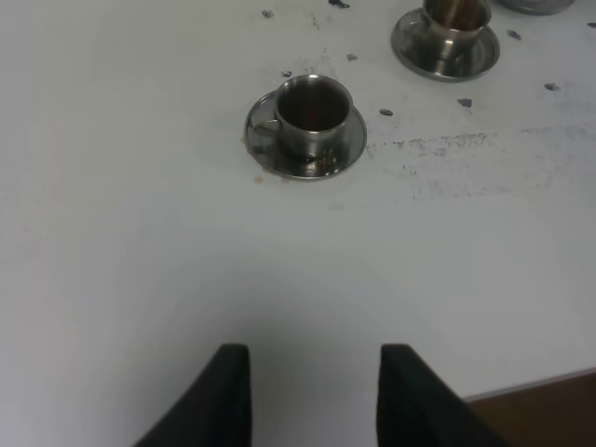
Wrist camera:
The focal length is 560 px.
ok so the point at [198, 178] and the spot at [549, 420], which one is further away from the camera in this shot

the point at [198, 178]

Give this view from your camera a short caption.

Cups and saucers on a worn white tabletop

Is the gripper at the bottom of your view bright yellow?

No, its fingers are black.

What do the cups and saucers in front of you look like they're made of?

They look like shiny metal, probably stainless steel.

